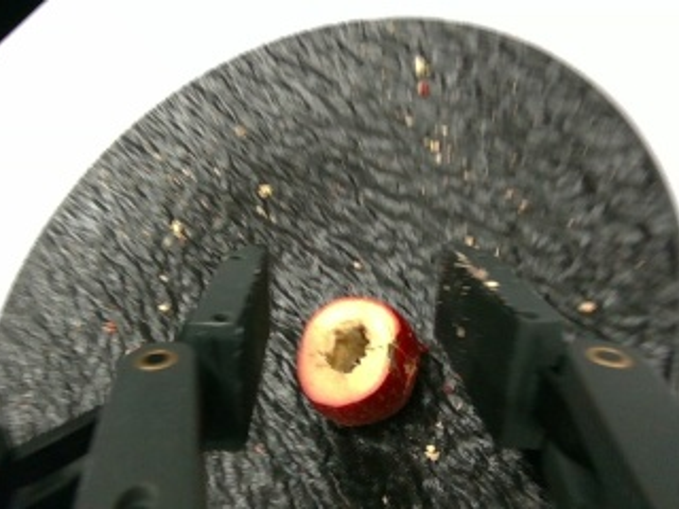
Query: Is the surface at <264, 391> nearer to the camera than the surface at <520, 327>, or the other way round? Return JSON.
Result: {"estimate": "surface at <520, 327>"}
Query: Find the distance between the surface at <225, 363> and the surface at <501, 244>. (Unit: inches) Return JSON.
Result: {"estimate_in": 3.1}
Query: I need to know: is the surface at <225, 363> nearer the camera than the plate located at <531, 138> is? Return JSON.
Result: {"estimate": true}
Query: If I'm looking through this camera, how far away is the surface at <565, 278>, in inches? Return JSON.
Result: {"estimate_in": 4.2}
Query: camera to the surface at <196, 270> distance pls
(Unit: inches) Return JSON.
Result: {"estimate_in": 6.3}
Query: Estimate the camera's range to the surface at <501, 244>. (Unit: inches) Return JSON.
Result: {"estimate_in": 4.7}
